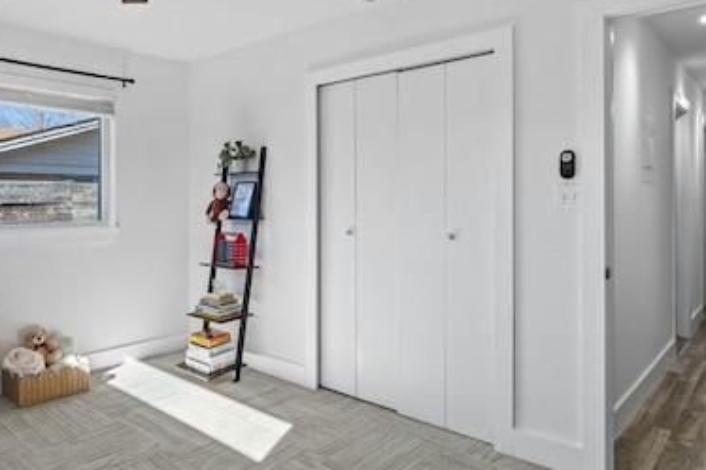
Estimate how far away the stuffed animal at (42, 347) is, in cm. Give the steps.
Opposite edges: (29, 329), (59, 359)
Real span ≈ 28.5 cm
Span in the image = √((59 − 29)² + (359 − 329)²) = 42 px
Focal length ≈ 550 px
Depth = focal length × real span ÷ span in the image = 550 × 28.5 ÷ 42 = 373.2 cm
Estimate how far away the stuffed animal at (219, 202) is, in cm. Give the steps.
Opposite edges: (221, 181), (215, 223)
Real span ≈ 32.2 cm
Span in the image = √((221 − 215)² + (223 − 181)²) = 42 px
Depth = focal length × real span ÷ span in the image = 550 × 32.2 ÷ 42 = 421.7 cm
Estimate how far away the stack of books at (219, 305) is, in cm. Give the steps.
Opposite edges: (194, 307), (241, 306)
Real span ≈ 34.6 cm
Span in the image = √((241 − 194)² + (307 − 306)²) = 47 px
Depth = focal length × real span ÷ span in the image = 550 × 34.6 ÷ 47 = 404.9 cm
